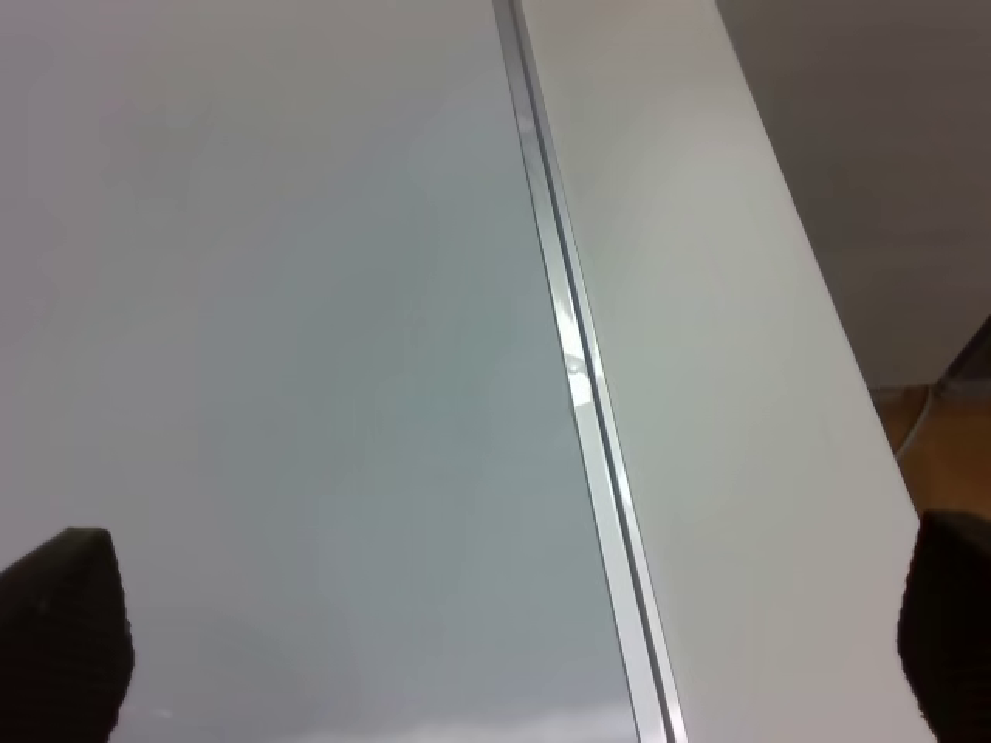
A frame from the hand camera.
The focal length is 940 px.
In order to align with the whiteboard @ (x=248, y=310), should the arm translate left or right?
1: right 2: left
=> 2
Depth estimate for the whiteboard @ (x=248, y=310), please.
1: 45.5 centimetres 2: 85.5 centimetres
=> 1
